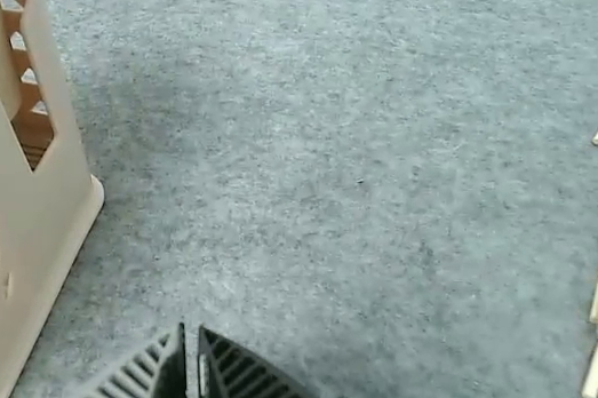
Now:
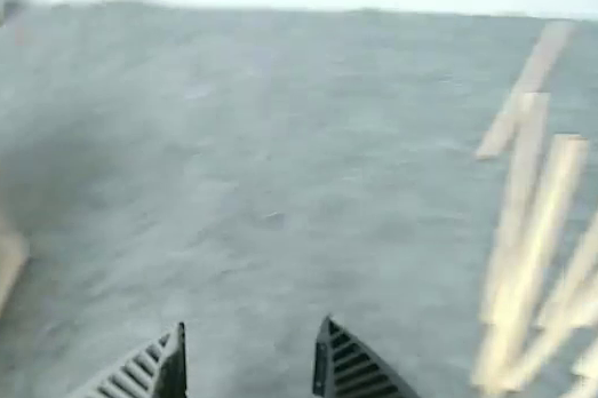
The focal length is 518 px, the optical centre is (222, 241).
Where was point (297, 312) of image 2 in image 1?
[379, 284]
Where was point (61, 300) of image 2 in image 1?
[139, 244]
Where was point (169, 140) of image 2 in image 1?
[255, 92]
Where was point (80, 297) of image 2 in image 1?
[158, 244]
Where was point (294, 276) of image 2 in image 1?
[378, 246]
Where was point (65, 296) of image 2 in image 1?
[144, 242]
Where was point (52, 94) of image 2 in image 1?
[137, 33]
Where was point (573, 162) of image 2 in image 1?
out of view
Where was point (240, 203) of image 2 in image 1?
[326, 165]
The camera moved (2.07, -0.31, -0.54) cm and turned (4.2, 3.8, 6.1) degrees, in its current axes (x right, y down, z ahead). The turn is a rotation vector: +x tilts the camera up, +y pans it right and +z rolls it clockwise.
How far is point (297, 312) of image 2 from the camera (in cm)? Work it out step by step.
In image 1: (379, 284)
Lens distortion: small
Corrected for the turn = (379, 284) rotated by (-4.2, -3.8, -6.1) degrees = (349, 306)
Shift in x = 349 - 297 = 52 px
Pixels from centre = 349 - 222 = 127 px
Depth = (focal length · move right - pixels from centre · move ahead) / shift = (518 · 2.07 - 127 · (-0.54)) / 52 = (1072.26 - (-68.58)) / 52 = 1140.84 / 52 = 21.9 cm
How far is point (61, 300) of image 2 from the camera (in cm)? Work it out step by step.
In image 1: (139, 244)
Lens distortion: small
Corrected for the turn = (139, 244) rotated by (-4.2, -3.8, -6.1) degrees = (106, 293)
Shift in x = 106 - 61 = 45 px
Pixels from centre = 106 - 222 = -116 px
Depth = (focal length · move right - pixels from centre · move ahead) / shift = (518 · 2.07 - (-116) · (-0.54)) / 45 = (1072.26 - 62.64) / 45 = 1009.62 / 45 = 22.4 cm
